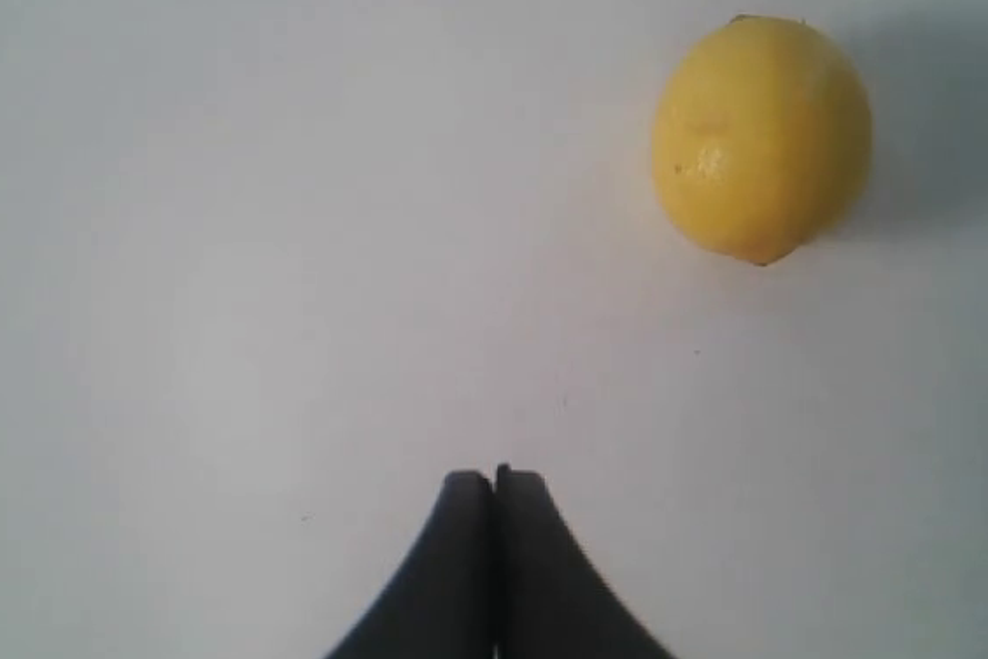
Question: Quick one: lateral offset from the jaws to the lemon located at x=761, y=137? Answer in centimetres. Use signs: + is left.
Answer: -6.8

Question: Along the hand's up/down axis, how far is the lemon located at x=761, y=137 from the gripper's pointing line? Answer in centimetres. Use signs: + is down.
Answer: -3.5

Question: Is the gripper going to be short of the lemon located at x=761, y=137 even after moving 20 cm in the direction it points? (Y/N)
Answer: N

